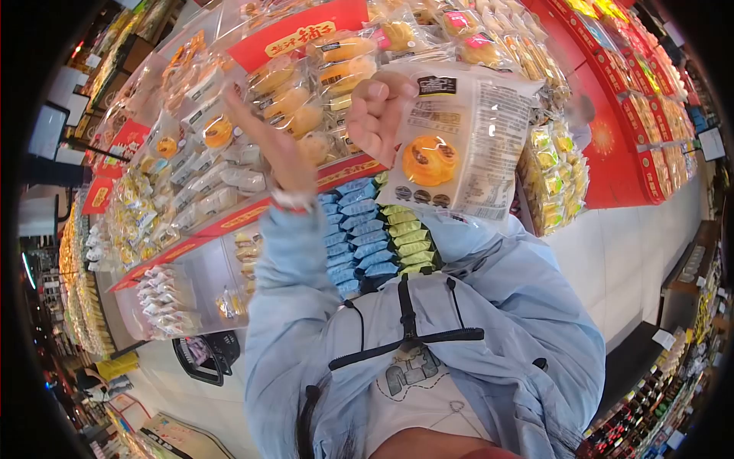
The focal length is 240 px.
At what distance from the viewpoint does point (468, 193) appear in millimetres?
154

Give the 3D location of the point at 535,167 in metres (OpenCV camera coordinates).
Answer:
(0.386, -0.181, 0.477)

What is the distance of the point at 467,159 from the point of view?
0.14 m

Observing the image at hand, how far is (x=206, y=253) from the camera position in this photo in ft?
2.35

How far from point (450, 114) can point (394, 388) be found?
8.79 inches

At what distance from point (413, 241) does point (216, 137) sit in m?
0.49

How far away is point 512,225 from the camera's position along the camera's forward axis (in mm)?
309

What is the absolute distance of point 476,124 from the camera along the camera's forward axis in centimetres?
12.3

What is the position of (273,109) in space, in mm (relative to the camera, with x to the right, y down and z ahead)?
(-220, -266, 393)

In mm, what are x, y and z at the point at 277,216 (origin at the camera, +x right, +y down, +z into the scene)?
(-128, -29, 272)

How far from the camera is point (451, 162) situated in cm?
14.1

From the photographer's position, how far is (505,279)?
22.5 cm

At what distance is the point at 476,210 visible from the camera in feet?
0.54

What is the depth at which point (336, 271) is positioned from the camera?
57.7 centimetres
